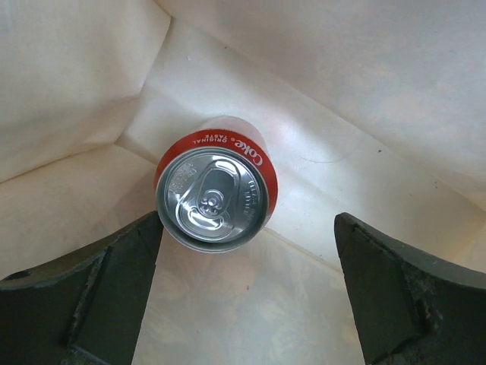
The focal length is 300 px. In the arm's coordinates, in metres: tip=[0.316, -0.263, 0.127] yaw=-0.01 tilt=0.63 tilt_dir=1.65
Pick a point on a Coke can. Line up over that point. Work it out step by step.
Coke can: pixel (216, 196)
Going straight down, the gripper lands at: (248, 221)
Error right in the image ≈ -0.012 m
Error up in the image ≈ 0.017 m
Image right, in the arm's axes = (cos(yaw), sin(yaw)) = (cos(-0.01), sin(-0.01)) = (1.000, -0.010)
Image up, in the arm's axes = (-sin(yaw), cos(yaw)) = (0.010, 1.000)
Move = error right × image right + error up × image up = -0.012 × (1.000, -0.010) + 0.017 × (0.010, 1.000) = (-0.012, 0.017) m
Goal = tip + move = (0.316, -0.263) + (-0.012, 0.017) = (0.304, -0.246) m
Length of the move = √((-0.012)² + 0.017²) = 0.021 m
Lined up before the move (within 0.02 m)? 0.021 ≥ 0.02, so no
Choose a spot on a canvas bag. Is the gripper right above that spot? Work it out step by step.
Canvas bag: pixel (364, 68)
Going straight down, the gripper lands at: (248, 221)
Error right in the image ≈ 0.063 m
Error up in the image ≈ 0.077 m
Image right, in the arm's axes = (cos(yaw), sin(yaw)) = (cos(-0.01), sin(-0.01)) = (1.000, -0.010)
Image up, in the arm's axes = (-sin(yaw), cos(yaw)) = (0.010, 1.000)
Move = error right × image right + error up × image up = 0.063 × (1.000, -0.010) + 0.077 × (0.010, 1.000) = (0.064, 0.076) m
Goal = tip + move = (0.316, -0.263) + (0.064, 0.076) = (0.380, -0.187) m
Length of the move = √(0.064² + 0.076²) = 0.099 m
Lined up (within 0.02 m)? 0.099 ≥ 0.02, so no
